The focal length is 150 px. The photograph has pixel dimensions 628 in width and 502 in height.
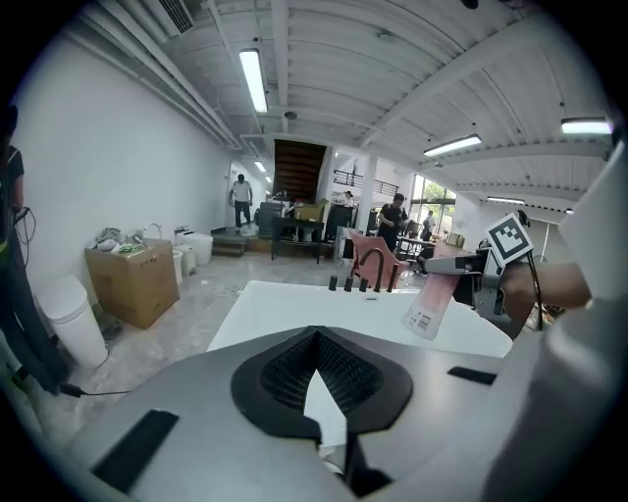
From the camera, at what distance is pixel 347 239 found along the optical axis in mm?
3095

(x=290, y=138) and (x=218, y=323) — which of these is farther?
(x=290, y=138)

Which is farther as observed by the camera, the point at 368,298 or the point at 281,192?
the point at 281,192

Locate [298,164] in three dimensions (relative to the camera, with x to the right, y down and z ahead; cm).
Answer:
(-44.2, -252.1, 392.8)

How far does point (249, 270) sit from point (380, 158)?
3.885m

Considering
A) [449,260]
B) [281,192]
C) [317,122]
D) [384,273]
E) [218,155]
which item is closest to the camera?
[449,260]

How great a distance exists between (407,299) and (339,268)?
2.114m

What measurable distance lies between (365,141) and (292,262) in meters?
3.029

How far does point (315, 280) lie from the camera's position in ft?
7.620

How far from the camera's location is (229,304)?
4.684ft

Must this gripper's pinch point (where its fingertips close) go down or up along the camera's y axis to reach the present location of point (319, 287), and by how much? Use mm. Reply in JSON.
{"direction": "down", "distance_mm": 170}

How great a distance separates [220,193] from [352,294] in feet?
13.968

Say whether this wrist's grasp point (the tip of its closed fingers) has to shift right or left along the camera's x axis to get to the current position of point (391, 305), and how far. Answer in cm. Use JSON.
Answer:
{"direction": "right", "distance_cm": 49.6}

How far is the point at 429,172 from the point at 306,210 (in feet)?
12.375

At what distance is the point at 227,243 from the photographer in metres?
3.073

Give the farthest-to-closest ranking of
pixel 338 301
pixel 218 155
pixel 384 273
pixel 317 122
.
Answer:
pixel 218 155 → pixel 317 122 → pixel 384 273 → pixel 338 301

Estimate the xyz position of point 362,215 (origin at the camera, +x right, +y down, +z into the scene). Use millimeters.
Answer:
(1171, -870, 3441)

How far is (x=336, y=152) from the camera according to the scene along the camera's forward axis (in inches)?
127.76

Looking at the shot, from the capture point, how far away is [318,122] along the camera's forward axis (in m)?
2.494

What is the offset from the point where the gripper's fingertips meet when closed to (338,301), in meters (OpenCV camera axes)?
(0.133, 0.244, 0.732)

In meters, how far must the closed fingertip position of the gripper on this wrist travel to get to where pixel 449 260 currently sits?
0.243

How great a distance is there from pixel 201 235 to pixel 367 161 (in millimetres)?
3891

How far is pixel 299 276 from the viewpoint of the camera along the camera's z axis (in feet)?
7.868

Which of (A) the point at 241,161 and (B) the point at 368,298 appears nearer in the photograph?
(B) the point at 368,298

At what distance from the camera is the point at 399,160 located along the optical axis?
3184 mm

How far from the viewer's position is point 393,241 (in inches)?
105.10

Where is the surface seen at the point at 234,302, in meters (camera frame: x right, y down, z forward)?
(-0.885, 0.570, 1.481)
